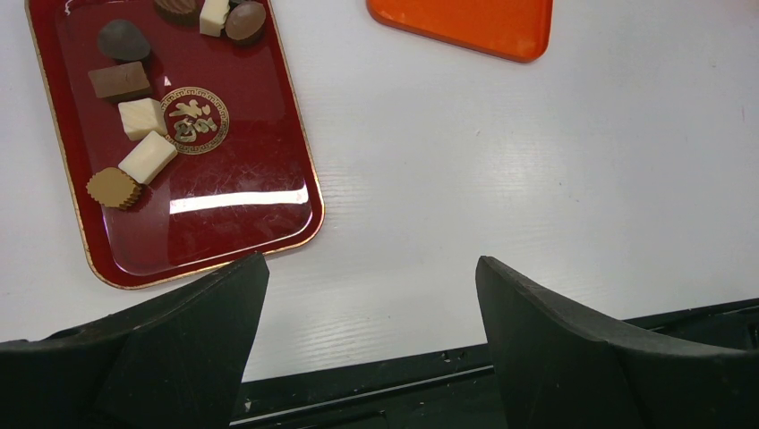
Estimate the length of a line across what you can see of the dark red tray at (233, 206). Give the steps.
Actual size: about 16.9 cm
Edges: (61, 149), (292, 94)
Size in the image = sqrt((292 - 61)^2 + (149 - 94)^2) = 237 px
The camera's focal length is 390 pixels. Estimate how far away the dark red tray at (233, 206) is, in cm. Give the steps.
Distance from the camera = focal length * actual size / size in the image = 390 * 16.9 / 237 = 27.8 cm
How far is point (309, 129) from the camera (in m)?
0.33
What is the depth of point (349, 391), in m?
0.32
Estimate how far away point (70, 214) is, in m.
0.28
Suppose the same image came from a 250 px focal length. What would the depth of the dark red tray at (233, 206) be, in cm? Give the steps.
Distance from the camera = focal length * actual size / size in the image = 250 * 16.9 / 237 = 17.8 cm
